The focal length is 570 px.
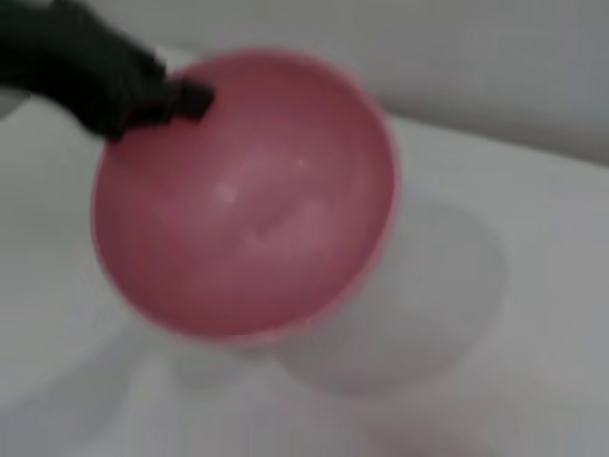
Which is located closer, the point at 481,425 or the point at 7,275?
the point at 481,425

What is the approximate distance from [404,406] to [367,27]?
299 mm

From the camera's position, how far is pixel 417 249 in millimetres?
457

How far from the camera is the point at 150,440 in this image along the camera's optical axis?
41.0cm

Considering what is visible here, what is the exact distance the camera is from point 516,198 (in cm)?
46.3

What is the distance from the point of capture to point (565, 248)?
0.427m

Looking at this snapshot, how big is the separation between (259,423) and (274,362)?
4.6 cm

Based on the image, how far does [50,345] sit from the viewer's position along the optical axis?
1.589 ft

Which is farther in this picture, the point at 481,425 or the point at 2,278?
the point at 2,278

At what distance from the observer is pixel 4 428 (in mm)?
444

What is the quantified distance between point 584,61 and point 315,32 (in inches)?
8.76

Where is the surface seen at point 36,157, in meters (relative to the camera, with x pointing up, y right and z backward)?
(0.081, -0.306, -0.649)

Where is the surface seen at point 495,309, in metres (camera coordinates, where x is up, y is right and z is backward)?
(-0.057, 0.131, -0.411)

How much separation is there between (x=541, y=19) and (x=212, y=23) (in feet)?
1.046

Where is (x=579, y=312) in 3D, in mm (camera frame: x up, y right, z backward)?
(-56, 182, -396)

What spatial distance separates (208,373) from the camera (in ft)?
1.421

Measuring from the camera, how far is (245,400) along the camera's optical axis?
1.352 ft

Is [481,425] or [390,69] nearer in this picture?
[481,425]

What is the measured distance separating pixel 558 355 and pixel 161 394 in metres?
0.280

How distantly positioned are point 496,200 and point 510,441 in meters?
0.192

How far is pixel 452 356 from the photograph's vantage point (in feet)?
1.298
